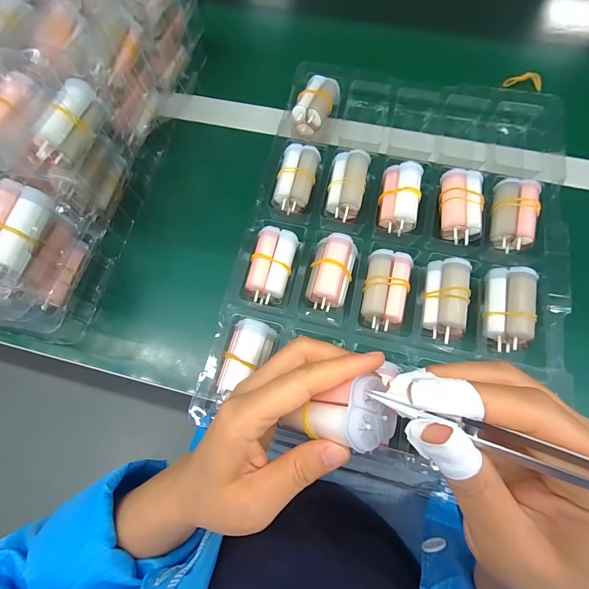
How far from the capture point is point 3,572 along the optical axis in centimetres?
20.5

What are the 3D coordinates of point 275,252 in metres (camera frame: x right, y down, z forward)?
(-0.018, -0.037, 0.286)

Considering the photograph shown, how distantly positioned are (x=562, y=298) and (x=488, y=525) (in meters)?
0.225

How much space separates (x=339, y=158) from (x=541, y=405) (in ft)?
0.906

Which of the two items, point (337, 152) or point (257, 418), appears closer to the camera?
point (257, 418)

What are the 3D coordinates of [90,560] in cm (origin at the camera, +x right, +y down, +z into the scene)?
(-12.2, 15.9, 18.0)

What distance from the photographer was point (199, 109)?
391 millimetres

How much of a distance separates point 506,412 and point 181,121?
16.26 inches

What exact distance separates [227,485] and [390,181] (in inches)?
11.52

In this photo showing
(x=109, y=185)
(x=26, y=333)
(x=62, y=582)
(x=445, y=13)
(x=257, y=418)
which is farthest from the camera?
(x=445, y=13)

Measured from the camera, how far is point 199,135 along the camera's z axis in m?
0.396

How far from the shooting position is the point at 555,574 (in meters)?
0.126

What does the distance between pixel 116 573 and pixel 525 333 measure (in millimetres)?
332

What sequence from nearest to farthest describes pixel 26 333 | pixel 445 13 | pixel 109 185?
1. pixel 26 333
2. pixel 109 185
3. pixel 445 13

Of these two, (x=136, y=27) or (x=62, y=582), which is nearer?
(x=62, y=582)

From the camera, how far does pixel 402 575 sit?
22.7cm

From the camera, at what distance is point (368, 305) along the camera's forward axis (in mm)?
275

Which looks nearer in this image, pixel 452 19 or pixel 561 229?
pixel 561 229

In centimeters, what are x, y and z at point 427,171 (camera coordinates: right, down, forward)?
(13.1, -12.3, 33.4)

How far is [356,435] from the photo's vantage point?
0.506ft

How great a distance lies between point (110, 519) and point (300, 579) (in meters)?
0.129

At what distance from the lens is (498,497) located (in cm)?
13.1

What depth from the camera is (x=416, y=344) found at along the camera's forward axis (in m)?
0.294
